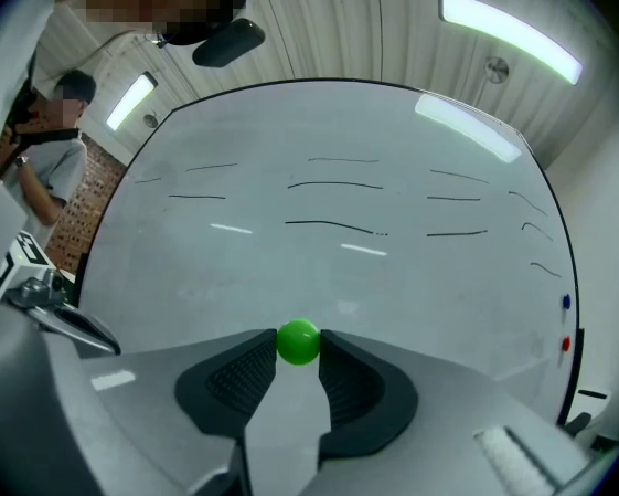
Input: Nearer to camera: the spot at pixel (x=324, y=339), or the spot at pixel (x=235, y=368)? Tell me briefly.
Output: Pretty sure it's the spot at pixel (x=235, y=368).
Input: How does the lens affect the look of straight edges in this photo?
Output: The wide-angle lens makes straight edges look curved.
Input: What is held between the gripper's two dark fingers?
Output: A bright green ball-shaped object
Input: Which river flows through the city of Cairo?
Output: The Nile flows through Cairo.
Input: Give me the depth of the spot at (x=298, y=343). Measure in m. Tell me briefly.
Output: The depth is 0.098 meters.
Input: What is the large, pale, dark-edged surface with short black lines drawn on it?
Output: It is a whiteboard.
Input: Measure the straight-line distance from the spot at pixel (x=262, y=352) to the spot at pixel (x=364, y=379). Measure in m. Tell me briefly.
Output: Looks like 0.057 meters.
